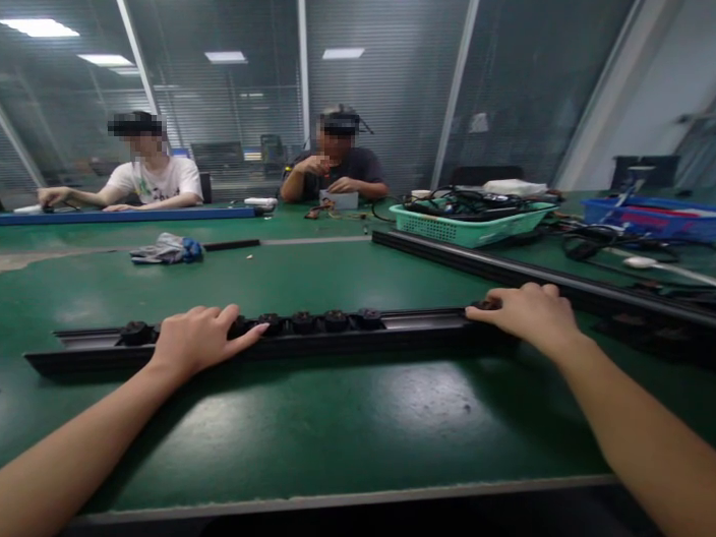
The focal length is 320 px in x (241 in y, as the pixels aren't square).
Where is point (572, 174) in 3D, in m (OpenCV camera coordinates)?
(1.771, -1.026, 3.165)

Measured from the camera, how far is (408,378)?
378 millimetres

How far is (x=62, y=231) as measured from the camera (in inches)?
44.67

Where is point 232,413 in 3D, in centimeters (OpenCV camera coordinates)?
(-13.1, 20.1, 29.6)

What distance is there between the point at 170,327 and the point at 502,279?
0.604 m

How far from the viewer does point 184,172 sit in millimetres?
1624

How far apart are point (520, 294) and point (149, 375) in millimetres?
419

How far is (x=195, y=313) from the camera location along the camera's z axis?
344 millimetres

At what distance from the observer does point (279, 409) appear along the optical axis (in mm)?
310

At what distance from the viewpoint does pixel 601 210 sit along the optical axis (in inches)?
44.39

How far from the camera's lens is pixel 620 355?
46.4cm

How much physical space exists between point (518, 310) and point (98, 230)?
1494mm

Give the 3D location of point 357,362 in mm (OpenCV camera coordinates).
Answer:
(-1, 155, 383)

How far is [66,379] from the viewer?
33.2cm

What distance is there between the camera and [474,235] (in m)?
0.860
